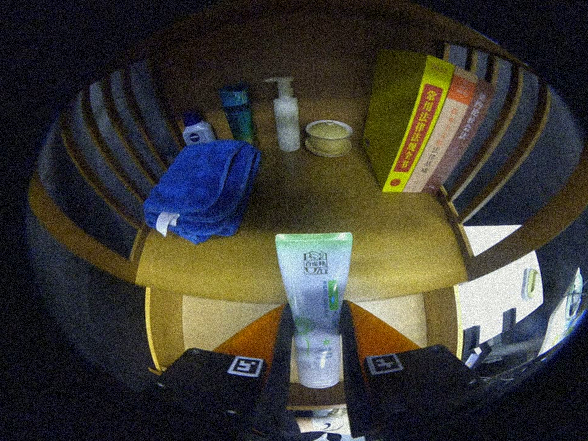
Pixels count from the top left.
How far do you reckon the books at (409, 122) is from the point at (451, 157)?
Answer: 10.7 centimeters.
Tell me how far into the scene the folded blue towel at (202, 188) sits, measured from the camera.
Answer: 25.4 centimeters.
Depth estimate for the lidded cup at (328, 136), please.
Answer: 32.6 centimeters.
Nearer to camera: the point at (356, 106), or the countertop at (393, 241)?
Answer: The countertop at (393, 241).
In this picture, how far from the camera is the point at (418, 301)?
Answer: 30.2 centimeters.
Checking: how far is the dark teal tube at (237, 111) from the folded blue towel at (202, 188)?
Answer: 18.4 centimeters.
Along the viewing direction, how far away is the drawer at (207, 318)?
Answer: 33.9 centimeters.
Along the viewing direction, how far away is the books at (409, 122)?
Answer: 18.1 centimeters.
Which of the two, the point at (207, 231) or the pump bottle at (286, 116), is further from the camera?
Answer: The pump bottle at (286, 116).
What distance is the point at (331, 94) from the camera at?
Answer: 29.4 centimeters.
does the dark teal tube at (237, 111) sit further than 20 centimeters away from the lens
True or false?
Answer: True.
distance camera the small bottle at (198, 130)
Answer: 33.4 centimeters.
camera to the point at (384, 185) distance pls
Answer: 28.9 centimeters.
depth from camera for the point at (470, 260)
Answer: 20.1 centimeters.
